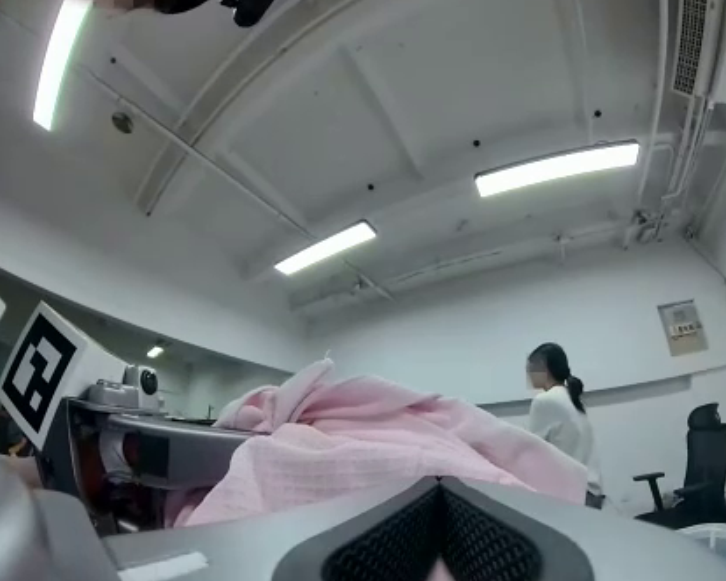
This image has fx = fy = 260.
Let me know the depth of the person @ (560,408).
Estimated at 81.7 cm.

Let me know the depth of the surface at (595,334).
Estimated at 188.2 cm.

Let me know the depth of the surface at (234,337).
Estimated at 343.2 cm.

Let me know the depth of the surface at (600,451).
Estimated at 145.0 cm.

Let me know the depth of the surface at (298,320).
Estimated at 439.0 cm.

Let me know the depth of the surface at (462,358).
Estimated at 266.7 cm.

